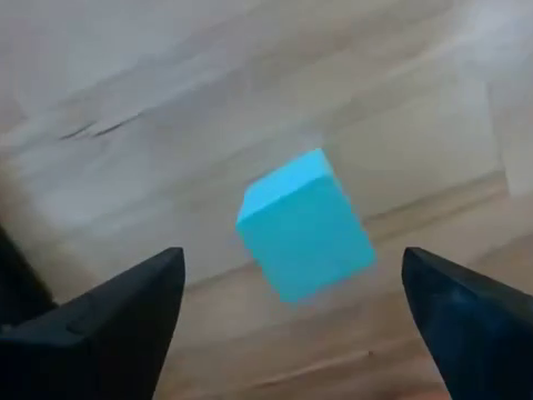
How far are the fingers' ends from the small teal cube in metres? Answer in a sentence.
The small teal cube lies roughly 0.023 meters from the fingertips.
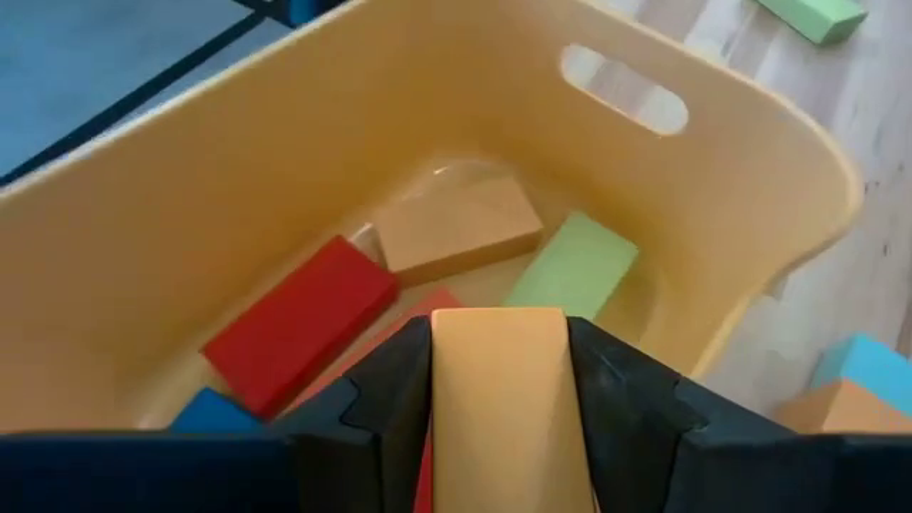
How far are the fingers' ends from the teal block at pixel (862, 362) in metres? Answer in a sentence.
The teal block at pixel (862, 362) lies roughly 0.130 meters from the fingertips.
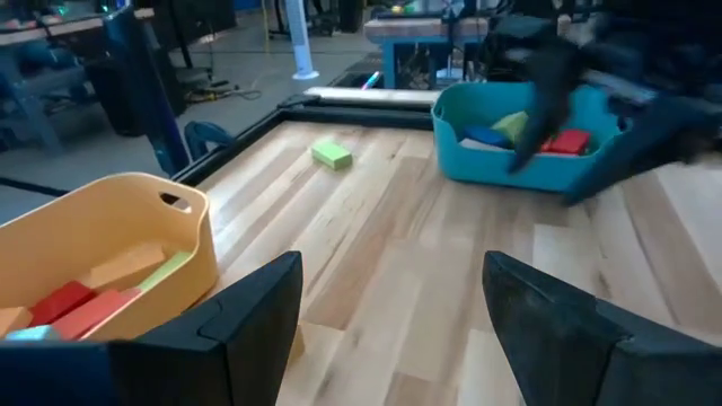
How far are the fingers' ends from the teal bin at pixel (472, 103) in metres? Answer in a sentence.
The teal bin lies roughly 0.440 meters from the fingertips.
